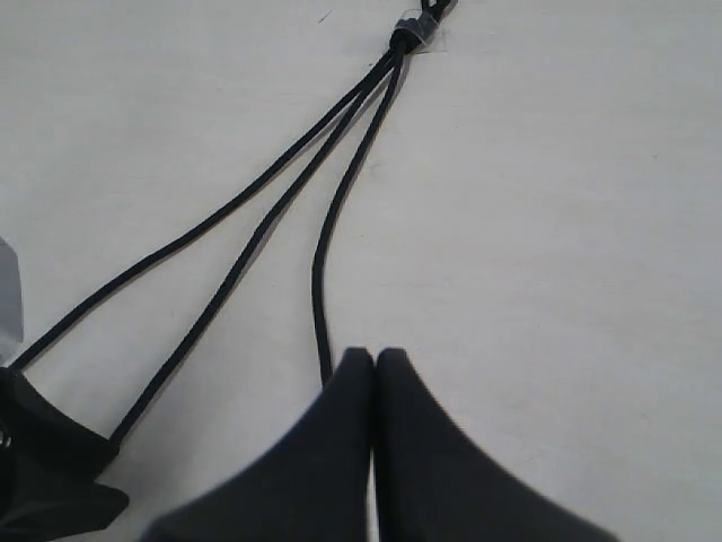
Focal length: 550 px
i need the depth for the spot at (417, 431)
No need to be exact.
82 millimetres
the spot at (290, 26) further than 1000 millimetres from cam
No
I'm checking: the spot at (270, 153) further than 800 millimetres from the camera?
No
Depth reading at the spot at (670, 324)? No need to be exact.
291 millimetres
